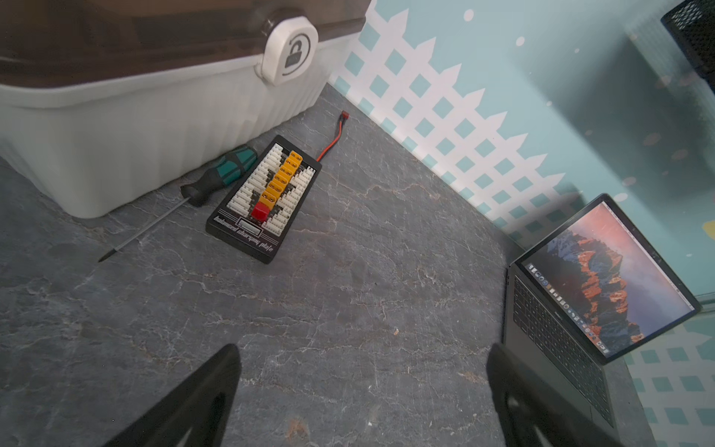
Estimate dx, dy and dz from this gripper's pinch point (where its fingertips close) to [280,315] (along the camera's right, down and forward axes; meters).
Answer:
(-0.076, 0.037, 0.142)

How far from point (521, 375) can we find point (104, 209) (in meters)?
0.267

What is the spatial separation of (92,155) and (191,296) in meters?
0.116

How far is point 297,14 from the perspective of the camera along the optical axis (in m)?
0.188

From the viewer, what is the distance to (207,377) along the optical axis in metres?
0.079

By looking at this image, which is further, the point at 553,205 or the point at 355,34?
the point at 553,205

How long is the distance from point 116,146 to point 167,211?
0.296 feet

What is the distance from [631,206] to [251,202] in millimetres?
720

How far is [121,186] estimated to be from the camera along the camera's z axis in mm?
179

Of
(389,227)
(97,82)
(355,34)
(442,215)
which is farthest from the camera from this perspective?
(442,215)

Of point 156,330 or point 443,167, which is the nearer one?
point 156,330

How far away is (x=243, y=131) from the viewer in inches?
10.18

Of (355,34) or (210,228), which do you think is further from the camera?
(355,34)

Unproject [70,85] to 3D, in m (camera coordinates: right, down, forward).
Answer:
(-0.122, -0.052, 0.105)

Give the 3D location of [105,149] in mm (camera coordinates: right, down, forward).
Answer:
(-146, -36, 142)

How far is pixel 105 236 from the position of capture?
19.3 centimetres

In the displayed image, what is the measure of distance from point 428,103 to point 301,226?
349 mm

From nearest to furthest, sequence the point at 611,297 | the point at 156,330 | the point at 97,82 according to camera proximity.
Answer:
the point at 97,82
the point at 156,330
the point at 611,297

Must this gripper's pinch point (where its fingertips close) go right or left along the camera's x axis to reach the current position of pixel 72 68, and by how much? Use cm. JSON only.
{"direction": "left", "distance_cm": 12.0}

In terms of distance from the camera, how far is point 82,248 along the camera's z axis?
0.184 metres

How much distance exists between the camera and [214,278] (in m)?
0.221

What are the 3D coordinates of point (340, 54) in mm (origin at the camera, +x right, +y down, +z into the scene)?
(-25, -186, 305)

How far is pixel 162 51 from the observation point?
129mm

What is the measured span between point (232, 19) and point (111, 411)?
0.241 m

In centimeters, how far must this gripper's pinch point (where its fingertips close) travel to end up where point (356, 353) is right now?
18.5

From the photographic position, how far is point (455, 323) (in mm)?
356

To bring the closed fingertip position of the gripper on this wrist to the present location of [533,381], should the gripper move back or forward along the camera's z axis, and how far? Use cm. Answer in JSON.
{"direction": "back", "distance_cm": 2.4}
